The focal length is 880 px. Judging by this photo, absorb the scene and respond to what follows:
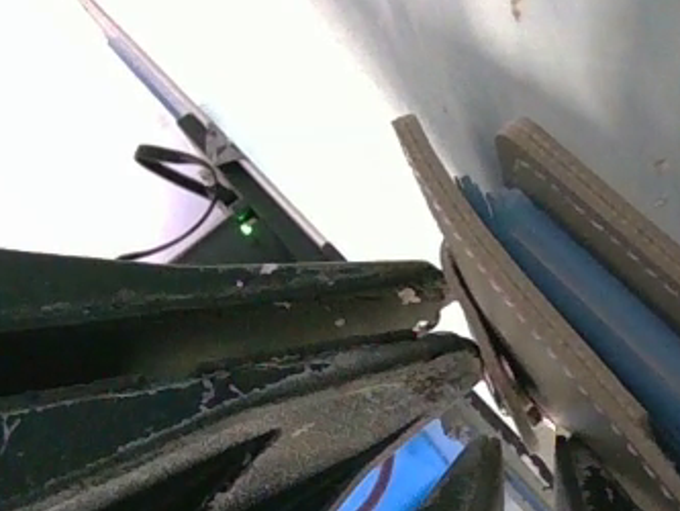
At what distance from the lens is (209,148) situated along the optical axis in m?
0.524

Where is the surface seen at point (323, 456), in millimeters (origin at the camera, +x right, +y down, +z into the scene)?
(-2, 32, 141)

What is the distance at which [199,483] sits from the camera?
0.131m

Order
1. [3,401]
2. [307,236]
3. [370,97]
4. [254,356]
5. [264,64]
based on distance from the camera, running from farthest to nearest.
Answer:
[307,236], [264,64], [370,97], [254,356], [3,401]

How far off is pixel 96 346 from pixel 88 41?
2.034 feet

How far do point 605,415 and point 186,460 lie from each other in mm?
63

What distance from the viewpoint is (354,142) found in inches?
8.09

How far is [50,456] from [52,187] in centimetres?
67.4

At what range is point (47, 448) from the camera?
116mm

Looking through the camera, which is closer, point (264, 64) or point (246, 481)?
point (246, 481)

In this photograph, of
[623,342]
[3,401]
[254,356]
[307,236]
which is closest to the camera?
[623,342]

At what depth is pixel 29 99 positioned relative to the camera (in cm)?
71.3

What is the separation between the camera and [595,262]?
0.100 meters

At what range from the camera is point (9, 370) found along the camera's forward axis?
13.3cm

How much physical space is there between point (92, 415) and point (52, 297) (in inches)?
0.79

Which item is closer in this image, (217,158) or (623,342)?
(623,342)

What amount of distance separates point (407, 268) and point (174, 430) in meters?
0.046

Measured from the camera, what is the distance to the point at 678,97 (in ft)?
0.231

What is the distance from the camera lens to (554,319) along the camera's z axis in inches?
3.89

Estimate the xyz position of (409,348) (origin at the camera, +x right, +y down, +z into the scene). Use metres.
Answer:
(0.011, 0.014, 0.134)

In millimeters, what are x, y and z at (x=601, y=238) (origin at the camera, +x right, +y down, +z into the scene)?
(30, -2, 97)

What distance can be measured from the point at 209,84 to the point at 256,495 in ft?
0.865

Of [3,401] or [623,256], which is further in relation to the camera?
[3,401]
